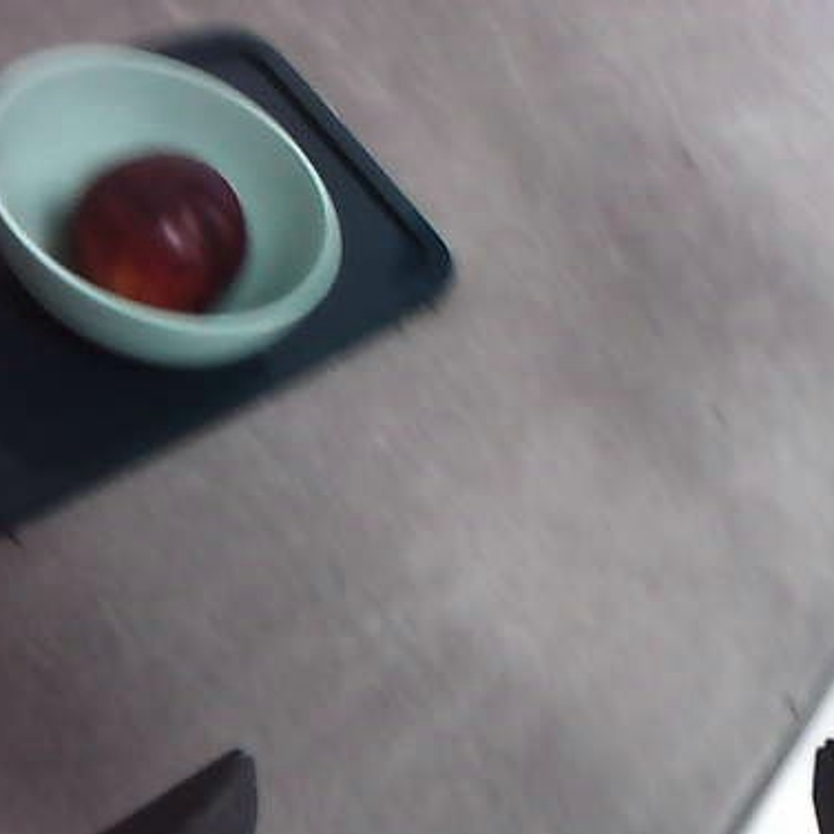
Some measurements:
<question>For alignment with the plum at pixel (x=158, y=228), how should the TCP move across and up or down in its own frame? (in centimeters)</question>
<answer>To center the plum at pixel (x=158, y=228) on the tool axis, the gripper moves 13.3 cm left and 4.7 cm up.</answer>
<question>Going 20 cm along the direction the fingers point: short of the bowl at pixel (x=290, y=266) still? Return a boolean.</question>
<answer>true</answer>
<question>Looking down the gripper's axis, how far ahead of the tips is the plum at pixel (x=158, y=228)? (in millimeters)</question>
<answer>Approx. 260 mm.</answer>
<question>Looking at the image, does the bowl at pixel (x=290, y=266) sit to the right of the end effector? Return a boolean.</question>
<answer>false</answer>
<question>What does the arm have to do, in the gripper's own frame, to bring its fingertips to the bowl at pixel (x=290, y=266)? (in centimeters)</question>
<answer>The gripper should go 9.8 cm left, 3.1 cm up and 29.8 cm forward.</answer>
